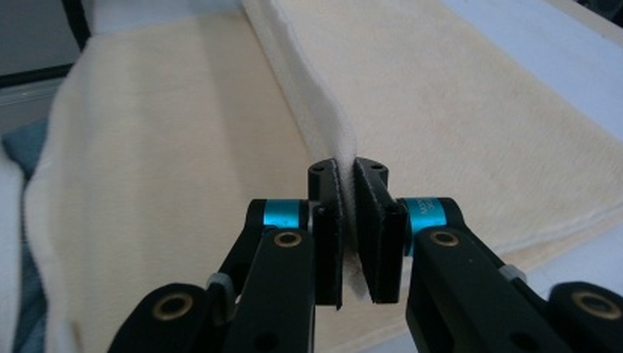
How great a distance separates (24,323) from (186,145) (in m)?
0.170

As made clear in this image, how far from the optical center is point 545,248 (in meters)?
0.208

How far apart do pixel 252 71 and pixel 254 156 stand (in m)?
0.103

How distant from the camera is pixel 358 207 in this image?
11.0 cm

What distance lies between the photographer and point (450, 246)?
0.226ft

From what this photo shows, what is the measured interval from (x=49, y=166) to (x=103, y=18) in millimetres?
207

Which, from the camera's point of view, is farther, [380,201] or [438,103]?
[438,103]

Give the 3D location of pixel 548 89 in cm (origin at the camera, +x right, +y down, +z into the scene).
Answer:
(21.8, -8.0, 30.0)

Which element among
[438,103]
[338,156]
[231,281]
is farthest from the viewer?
[438,103]

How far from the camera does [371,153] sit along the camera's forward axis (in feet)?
0.812

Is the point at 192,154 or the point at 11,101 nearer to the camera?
the point at 192,154

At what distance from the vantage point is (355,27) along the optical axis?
349 mm

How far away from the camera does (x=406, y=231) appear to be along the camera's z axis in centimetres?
8.2

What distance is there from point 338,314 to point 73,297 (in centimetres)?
15.1

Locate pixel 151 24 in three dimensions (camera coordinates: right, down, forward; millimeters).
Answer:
(-173, -164, 349)

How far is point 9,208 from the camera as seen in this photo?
0.264 metres

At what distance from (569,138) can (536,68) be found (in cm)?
8.9

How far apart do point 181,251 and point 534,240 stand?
8.77 inches

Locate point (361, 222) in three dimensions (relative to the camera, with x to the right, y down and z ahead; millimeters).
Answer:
(15, 14, 101)

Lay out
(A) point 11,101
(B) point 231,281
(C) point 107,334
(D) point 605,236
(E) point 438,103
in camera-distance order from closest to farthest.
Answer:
(B) point 231,281, (C) point 107,334, (D) point 605,236, (E) point 438,103, (A) point 11,101

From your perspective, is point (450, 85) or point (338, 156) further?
point (450, 85)

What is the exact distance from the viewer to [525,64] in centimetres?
31.9

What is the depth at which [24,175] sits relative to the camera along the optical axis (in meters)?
0.302
